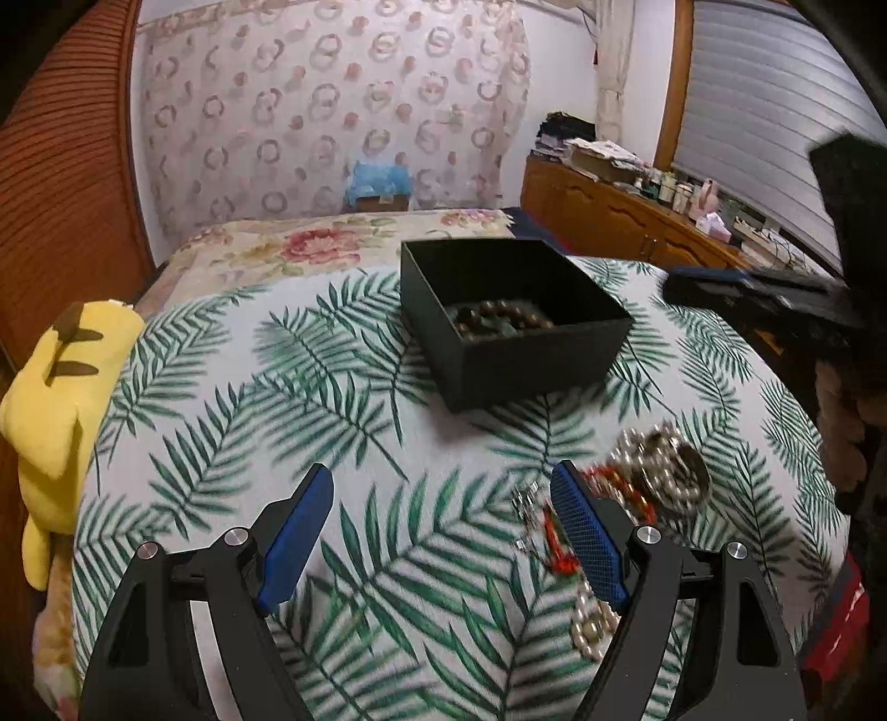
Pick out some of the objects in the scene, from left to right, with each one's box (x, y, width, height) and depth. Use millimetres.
- floral bed: [137, 209, 375, 108], 903 mm
- blue plastic bag: [345, 161, 67, 46], 1700 mm
- small cardboard box: [355, 194, 55, 18], 1693 mm
- black open box: [400, 238, 233, 174], 185 mm
- wooden cabinet: [521, 158, 225, 112], 1570 mm
- small cardboard box: [567, 146, 73, 39], 1372 mm
- pink bottle: [689, 179, 31, 42], 1056 mm

